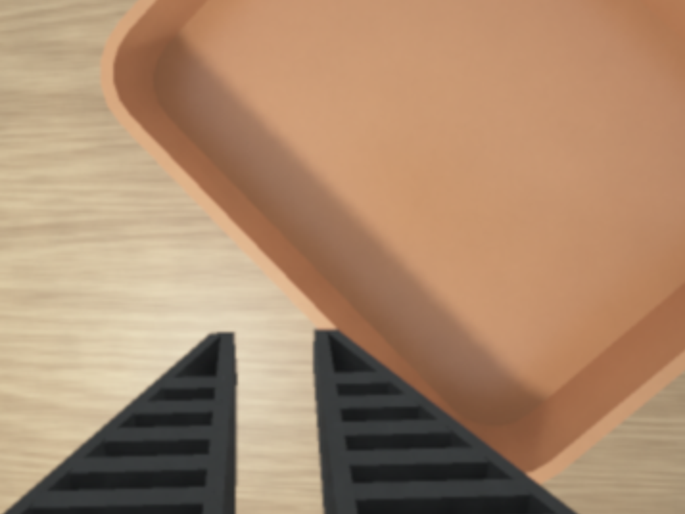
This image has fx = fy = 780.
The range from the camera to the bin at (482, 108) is 15.7 in.
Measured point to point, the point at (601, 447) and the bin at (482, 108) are 7.2 in apart.
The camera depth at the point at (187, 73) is 16.0 in.
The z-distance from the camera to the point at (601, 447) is 16.7 in.
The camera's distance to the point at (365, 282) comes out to 16.4 in.
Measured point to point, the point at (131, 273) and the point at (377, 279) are 5.4 in apart.
